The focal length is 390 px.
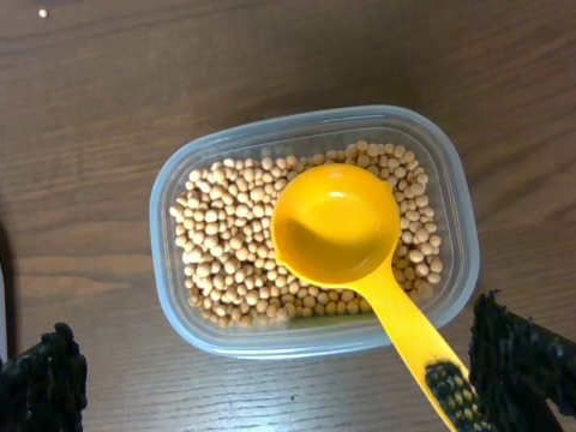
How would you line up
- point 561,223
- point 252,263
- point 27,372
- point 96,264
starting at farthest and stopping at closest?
point 96,264 > point 561,223 > point 252,263 > point 27,372

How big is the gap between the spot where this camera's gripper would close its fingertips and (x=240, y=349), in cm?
10.7

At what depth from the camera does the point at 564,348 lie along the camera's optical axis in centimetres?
7.3

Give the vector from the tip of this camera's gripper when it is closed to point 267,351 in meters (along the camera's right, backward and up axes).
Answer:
(-0.004, -0.099, -0.033)

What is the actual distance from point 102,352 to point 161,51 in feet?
0.75

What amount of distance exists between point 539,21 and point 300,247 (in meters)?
0.23

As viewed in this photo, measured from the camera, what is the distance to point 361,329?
191 mm

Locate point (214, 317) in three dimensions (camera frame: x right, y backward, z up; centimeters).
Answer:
(-3.9, -20.4, -5.3)

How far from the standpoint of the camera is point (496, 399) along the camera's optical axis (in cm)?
8.0

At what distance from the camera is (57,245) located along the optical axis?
0.927 feet

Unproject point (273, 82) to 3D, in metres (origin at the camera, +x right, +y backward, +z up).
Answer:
(-0.011, -0.282, 0.097)

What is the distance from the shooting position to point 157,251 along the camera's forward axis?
7.89 inches

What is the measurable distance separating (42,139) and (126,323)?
15.9 centimetres

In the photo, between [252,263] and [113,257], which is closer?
[252,263]

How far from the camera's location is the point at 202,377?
265 millimetres

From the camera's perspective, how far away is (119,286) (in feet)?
0.91

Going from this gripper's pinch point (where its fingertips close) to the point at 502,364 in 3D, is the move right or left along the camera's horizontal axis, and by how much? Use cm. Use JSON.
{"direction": "right", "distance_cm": 4.9}

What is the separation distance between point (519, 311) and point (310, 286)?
14.0 cm

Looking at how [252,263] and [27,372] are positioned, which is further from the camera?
[252,263]

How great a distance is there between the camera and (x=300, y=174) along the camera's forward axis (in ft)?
0.70

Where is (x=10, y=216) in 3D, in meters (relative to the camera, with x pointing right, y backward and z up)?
(-0.217, -0.288, -0.001)

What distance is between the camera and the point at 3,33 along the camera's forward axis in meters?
0.30

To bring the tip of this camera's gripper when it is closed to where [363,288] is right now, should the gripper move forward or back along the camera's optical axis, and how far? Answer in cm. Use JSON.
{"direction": "forward", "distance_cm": 9.4}

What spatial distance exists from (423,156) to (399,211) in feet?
0.11

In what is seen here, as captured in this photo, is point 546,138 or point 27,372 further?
point 546,138

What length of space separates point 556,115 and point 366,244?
0.554ft

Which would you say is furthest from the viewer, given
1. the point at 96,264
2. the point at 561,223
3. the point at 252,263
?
the point at 96,264
